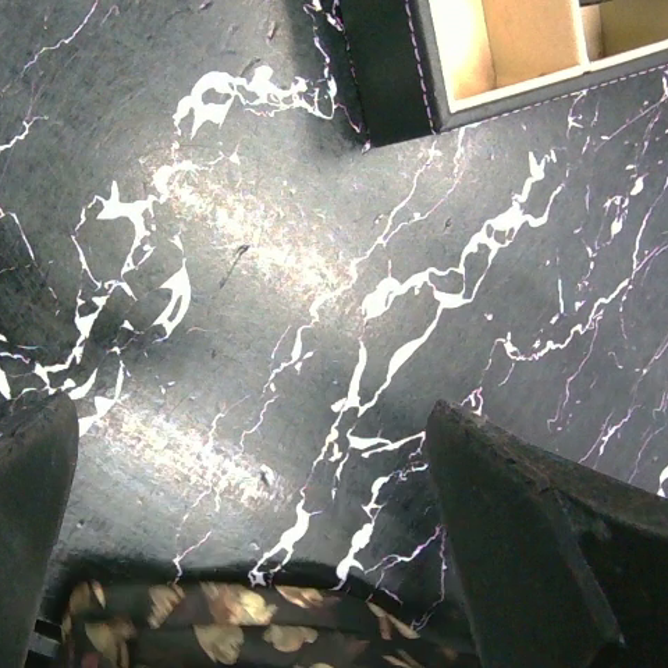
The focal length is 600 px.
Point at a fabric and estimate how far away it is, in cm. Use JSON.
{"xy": [189, 625], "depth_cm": 24.8}
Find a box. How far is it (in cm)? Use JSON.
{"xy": [423, 73], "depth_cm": 19.6}
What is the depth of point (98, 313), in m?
0.223
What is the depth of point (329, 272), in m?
0.248
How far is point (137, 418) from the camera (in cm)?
23.5
